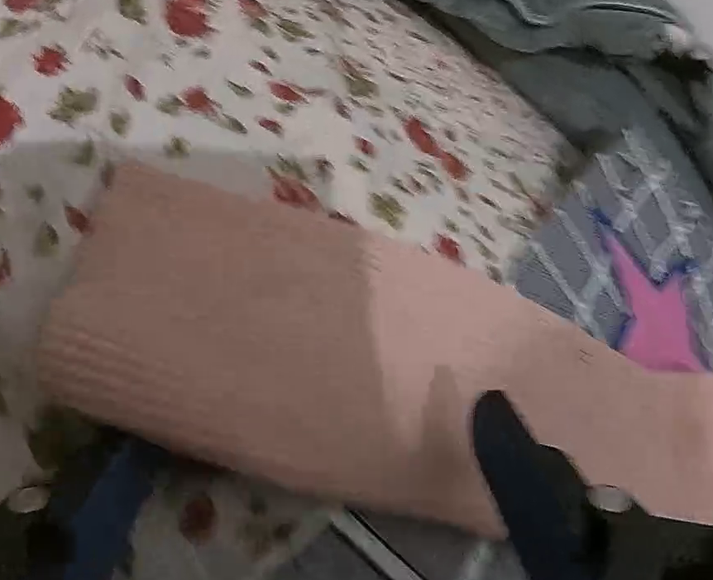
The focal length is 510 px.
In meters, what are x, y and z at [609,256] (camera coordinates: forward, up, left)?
(0.258, 0.017, -0.141)

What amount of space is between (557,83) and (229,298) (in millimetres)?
352

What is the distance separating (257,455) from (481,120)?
256 millimetres

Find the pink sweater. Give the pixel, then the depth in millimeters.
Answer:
[262,335], 107 millimeters

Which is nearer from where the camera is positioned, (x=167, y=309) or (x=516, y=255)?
(x=167, y=309)

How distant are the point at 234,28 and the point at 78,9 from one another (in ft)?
0.227

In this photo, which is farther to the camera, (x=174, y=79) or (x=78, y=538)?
(x=174, y=79)

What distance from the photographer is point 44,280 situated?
95 millimetres

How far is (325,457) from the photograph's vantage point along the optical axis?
10.2 cm

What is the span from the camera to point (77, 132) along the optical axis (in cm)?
11.9

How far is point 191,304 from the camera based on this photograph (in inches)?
4.01

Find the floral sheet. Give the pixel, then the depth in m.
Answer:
[14,120], 0.108 m

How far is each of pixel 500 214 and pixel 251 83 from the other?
12.3 cm

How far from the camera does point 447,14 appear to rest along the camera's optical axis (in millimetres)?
358

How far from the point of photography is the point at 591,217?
0.263 meters

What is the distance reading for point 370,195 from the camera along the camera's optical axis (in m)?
0.177

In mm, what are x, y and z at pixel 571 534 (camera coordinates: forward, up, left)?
(70, -40, -35)

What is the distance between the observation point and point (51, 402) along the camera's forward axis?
84mm

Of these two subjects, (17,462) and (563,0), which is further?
(563,0)
